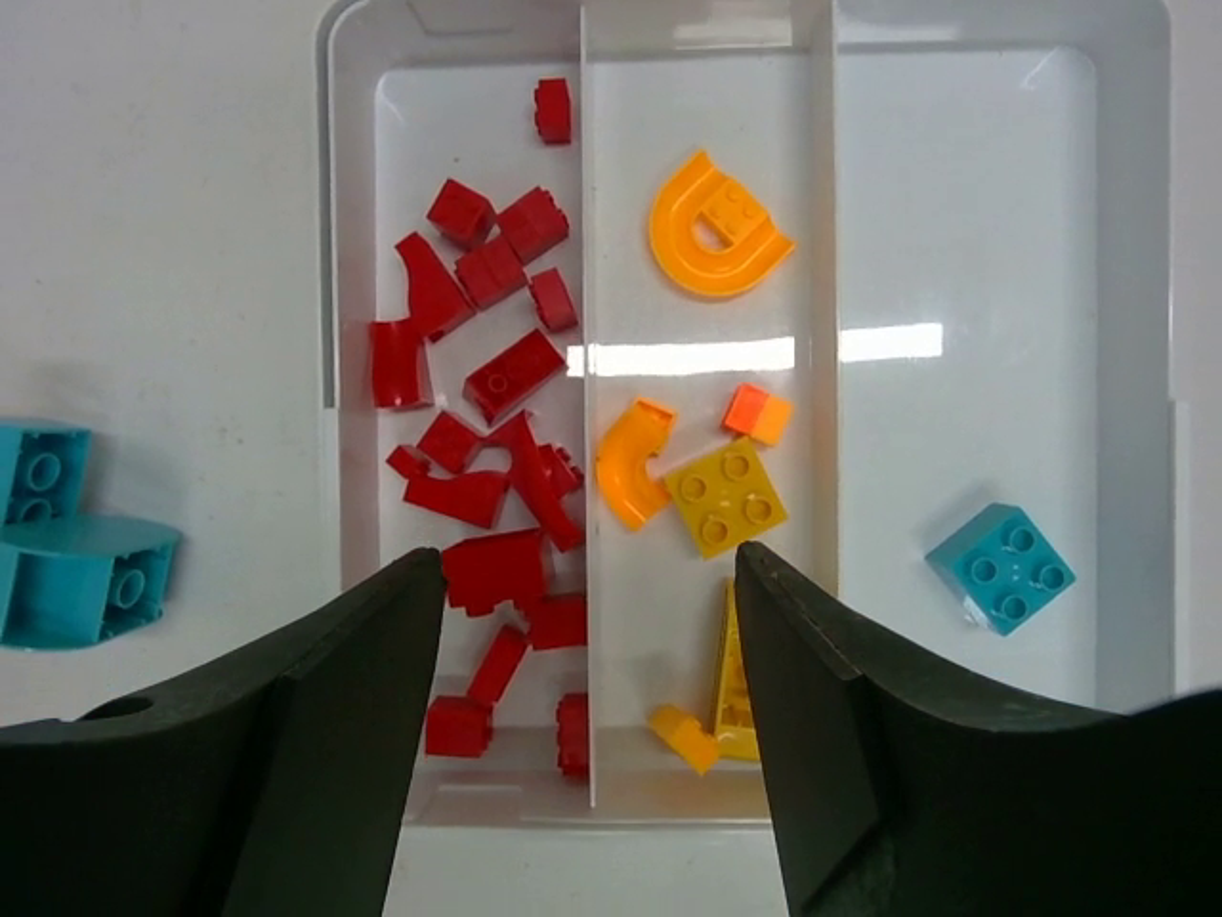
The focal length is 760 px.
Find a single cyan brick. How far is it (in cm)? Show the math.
Location: (999, 568)
Endpoints: (965, 524), (1036, 611)
Apparent size = sqrt((1036 - 965)**2 + (611 - 524)**2) = 112 px
Real size ~ 3.6 cm
Depth = focal length * real size / apparent size = 760 * 3.6 / 112 = 24.4 cm
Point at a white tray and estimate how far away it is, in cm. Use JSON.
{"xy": [1146, 383], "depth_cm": 24.2}
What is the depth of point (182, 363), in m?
0.284
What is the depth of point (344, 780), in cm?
9.4
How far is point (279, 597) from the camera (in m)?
0.286
